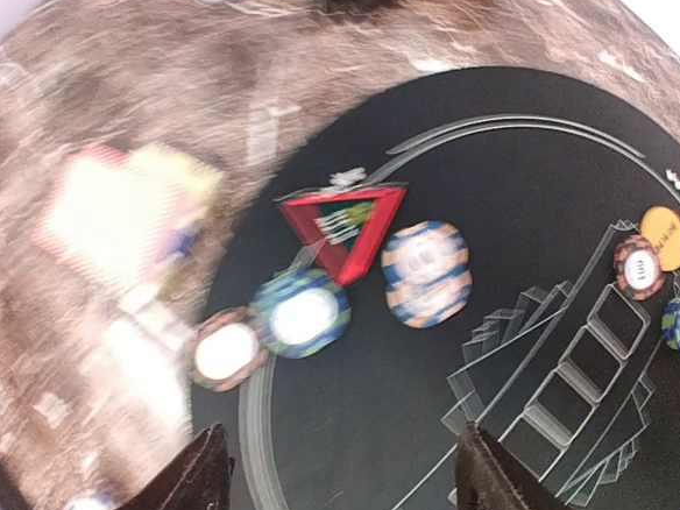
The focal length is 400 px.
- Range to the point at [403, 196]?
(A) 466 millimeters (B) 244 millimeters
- B
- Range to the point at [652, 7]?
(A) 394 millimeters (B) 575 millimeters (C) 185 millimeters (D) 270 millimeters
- D
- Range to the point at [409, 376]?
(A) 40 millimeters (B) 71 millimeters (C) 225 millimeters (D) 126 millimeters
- C
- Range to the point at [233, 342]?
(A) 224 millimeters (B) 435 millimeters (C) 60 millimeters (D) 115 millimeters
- A
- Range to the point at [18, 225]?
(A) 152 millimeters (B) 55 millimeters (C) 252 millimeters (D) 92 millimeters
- C
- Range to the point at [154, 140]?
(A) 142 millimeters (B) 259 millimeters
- B
